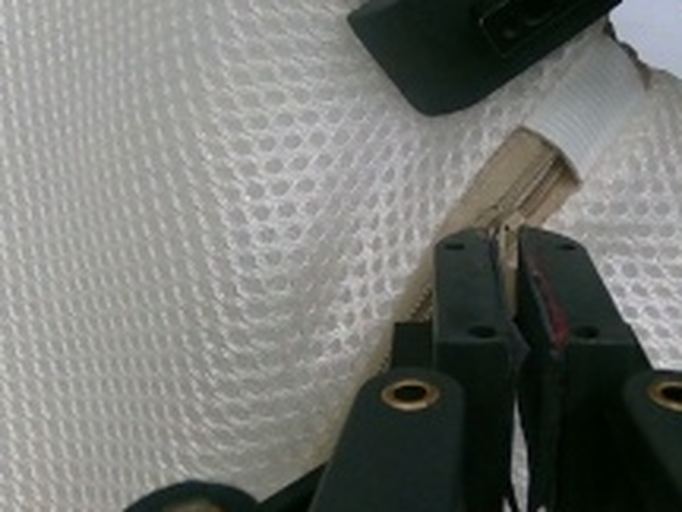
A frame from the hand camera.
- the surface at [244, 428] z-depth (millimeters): 130
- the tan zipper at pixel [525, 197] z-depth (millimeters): 128
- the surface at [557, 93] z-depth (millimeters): 128
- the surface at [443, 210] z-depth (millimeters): 130
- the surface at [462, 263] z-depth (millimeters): 95
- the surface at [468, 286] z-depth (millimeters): 88
